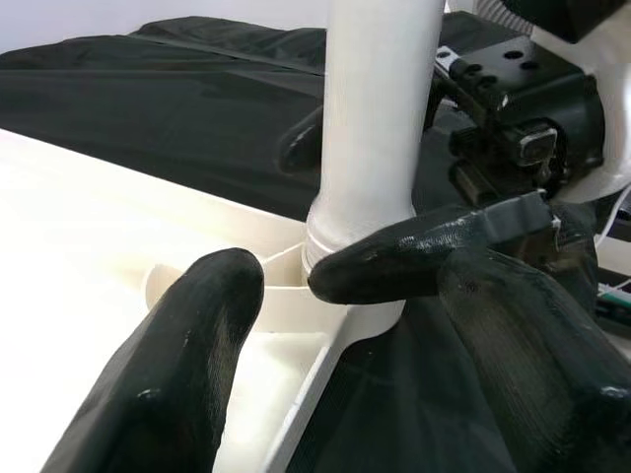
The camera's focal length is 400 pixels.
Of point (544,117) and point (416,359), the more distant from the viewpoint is point (416,359).
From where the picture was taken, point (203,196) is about 20 centimeters away.
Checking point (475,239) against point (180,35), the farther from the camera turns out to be point (180,35).
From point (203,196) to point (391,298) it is 12 centimeters.
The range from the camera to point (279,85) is 39 centimeters.
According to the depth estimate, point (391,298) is 12 centimeters from the camera.
